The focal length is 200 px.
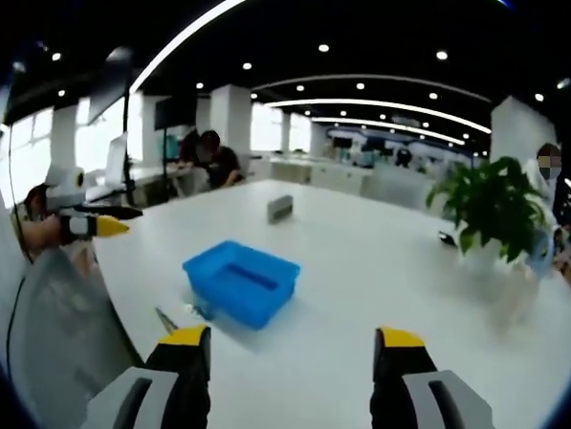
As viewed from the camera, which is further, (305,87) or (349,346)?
(305,87)

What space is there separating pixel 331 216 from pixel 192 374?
0.721 m

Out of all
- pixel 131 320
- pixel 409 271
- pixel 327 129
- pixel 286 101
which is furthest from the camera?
pixel 327 129

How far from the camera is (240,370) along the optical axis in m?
0.188

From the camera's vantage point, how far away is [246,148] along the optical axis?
4203mm

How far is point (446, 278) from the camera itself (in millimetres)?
371

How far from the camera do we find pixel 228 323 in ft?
0.855

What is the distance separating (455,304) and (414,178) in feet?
4.509

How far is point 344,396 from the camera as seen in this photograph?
15.4cm

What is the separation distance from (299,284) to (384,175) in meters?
1.474

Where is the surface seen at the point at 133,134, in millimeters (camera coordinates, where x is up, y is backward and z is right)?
(1660, -2976, -3018)

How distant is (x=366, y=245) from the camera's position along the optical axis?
0.532 metres

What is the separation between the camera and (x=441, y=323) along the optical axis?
0.800 feet

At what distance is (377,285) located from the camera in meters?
0.361

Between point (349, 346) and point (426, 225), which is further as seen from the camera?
point (426, 225)

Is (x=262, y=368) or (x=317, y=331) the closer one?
(x=262, y=368)

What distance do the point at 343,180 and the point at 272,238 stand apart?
2351mm

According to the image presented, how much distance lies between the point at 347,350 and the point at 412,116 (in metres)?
5.783

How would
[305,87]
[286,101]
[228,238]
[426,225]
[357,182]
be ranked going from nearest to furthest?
[228,238] < [426,225] < [357,182] < [305,87] < [286,101]

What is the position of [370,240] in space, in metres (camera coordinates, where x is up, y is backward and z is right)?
(-0.076, -0.564, 0.254)

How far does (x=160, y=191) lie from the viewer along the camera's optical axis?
2.406m

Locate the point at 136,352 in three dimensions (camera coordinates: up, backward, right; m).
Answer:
(-0.183, -0.172, -0.209)

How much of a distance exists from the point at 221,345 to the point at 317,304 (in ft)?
0.552
